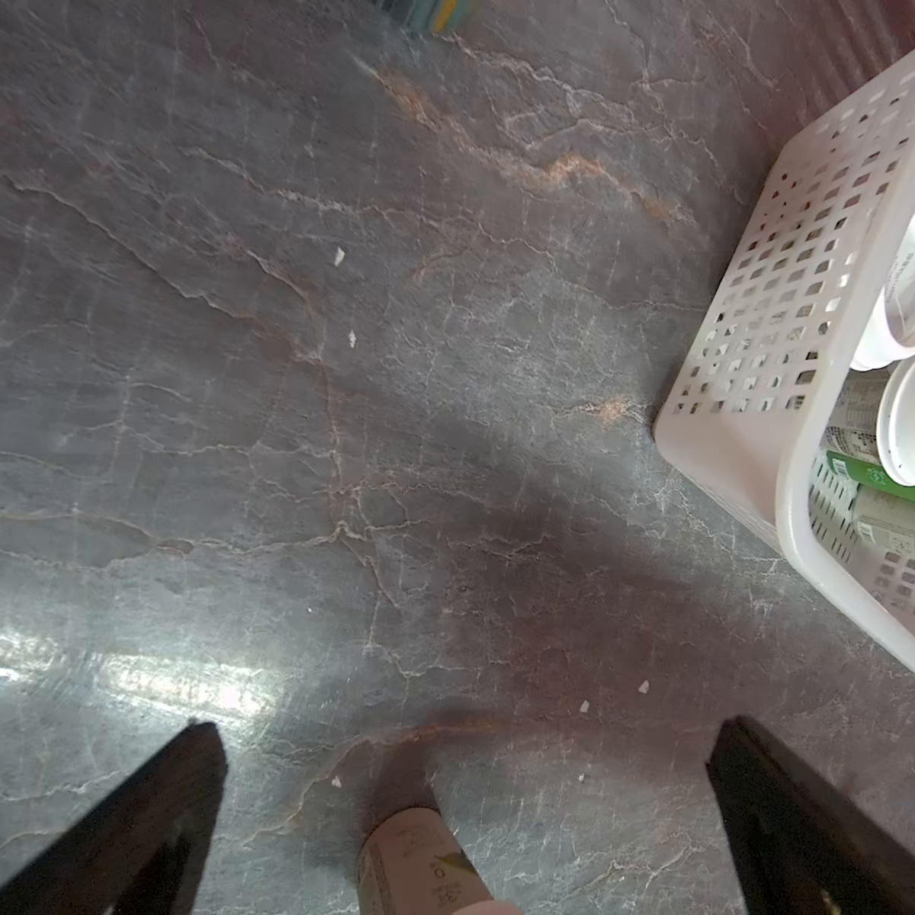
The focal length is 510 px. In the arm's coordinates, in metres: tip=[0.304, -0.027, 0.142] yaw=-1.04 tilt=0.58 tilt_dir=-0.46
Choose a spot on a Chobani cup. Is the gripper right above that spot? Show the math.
Chobani cup: pixel (416, 871)
Spot straight below the gripper: (312, 537)
Error right in the picture ≈ 0.029 m
Error up in the picture ≈ -0.133 m
Picture right, in the arm's axes = (cos(yaw), sin(yaw)) = (cos(-1.04), sin(-1.04)) = (0.506, -0.862)
Picture up, in the arm's axes = (-sin(yaw), cos(yaw)) = (0.862, 0.506)
Move = error right * picture right + error up * picture up = 0.029 * (0.506, -0.862) + (-0.133) * (0.862, 0.506) = (-0.100, -0.092) m
Goal = tip + move = (0.304, -0.027) + (-0.100, -0.092) = (0.204, -0.119) m
Length of the move = sqrt((-0.100)^2 + (-0.092)^2) = 0.136 m
Lined up (within 0.02 m)? 0.136 >= 0.02, so no
